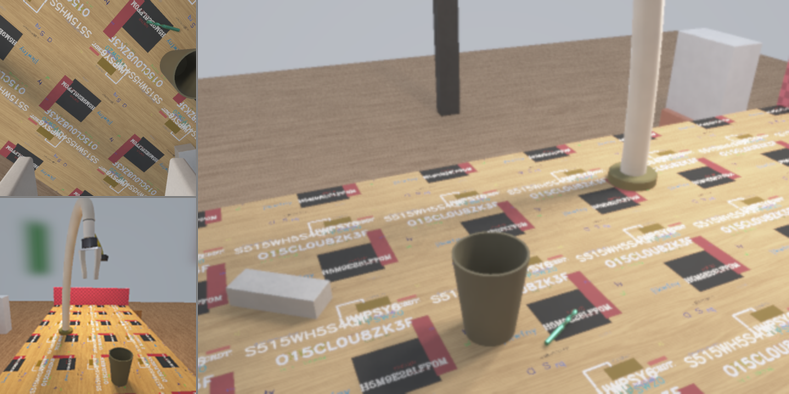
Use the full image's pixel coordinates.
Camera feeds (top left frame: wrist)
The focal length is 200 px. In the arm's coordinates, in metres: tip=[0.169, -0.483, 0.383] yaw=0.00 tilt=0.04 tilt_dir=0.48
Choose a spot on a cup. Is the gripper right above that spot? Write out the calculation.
Cup: pixel (193, 71)
Going straight down, the gripper lands at: (95, 61)
Gap right in the image ≈ 0.206 m
Gap up in the image ≈ -0.017 m
Image right, in the arm's axes = (cos(yaw), sin(yaw)) = (cos(0.00), sin(0.00)) = (1.000, 0.000)
Image up, in the arm's axes = (-sin(yaw), cos(yaw)) = (0.000, 1.000)
Move = gap right × image right + gap up × image up = 0.206 × (1.000, 0.000) + (-0.017) × (0.000, 1.000) = (0.206, -0.017) m
Goal = tip + move = (0.169, -0.483) + (0.206, -0.017) = (0.375, -0.500) m
Length of the move = √(0.206² + (-0.017)²) = 0.207 m
Lined up (within 0.02 m)? 0.207 ≥ 0.02, so no
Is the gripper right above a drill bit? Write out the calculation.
Drill bit: pixel (164, 26)
Going straight down, the gripper lands at: (95, 61)
Gap right in the image ≈ 0.144 m
Gap up in the image ≈ 0.073 m
Image right, in the arm's axes = (cos(yaw), sin(yaw)) = (cos(0.00), sin(0.00)) = (1.000, 0.000)
Image up, in the arm's axes = (-sin(yaw), cos(yaw)) = (0.000, 1.000)
Move = gap right × image right + gap up × image up = 0.144 × (1.000, 0.000) + 0.073 × (0.000, 1.000) = (0.144, 0.073) m
Goal = tip + move = (0.169, -0.483) + (0.144, 0.073) = (0.313, -0.410) m
Length of the move = √(0.144² + 0.073²) = 0.161 m
Lined up (within 0.02 m)? 0.161 ≥ 0.02, so no
